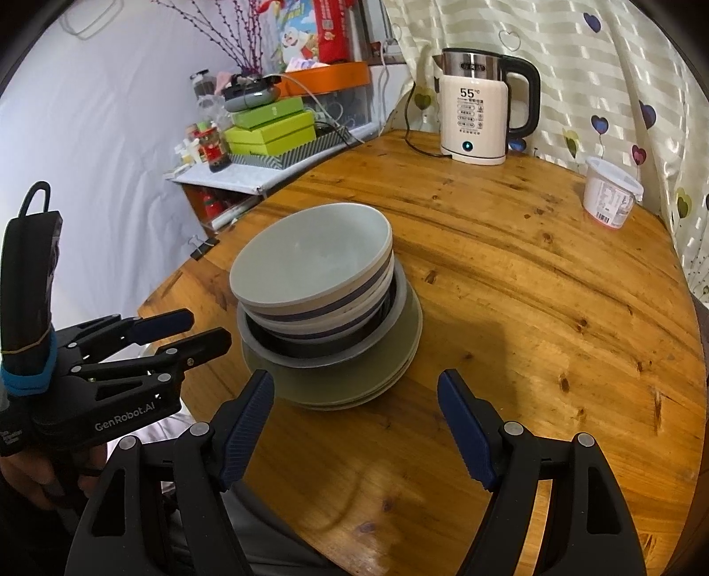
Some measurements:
### closer one? pixel (176,378) / pixel (224,273)
pixel (176,378)

### Of pixel (334,429) and pixel (280,126), is the latter farther from the camera?
yes

### Pixel (224,273) is how far from pixel (336,217) in cm?
21.3

### Pixel (336,217) vs pixel (555,292): is the first one farther from the camera?
no

### Give me the direct distance from pixel (176,378) to pixel (280,126). [cm]
60.4

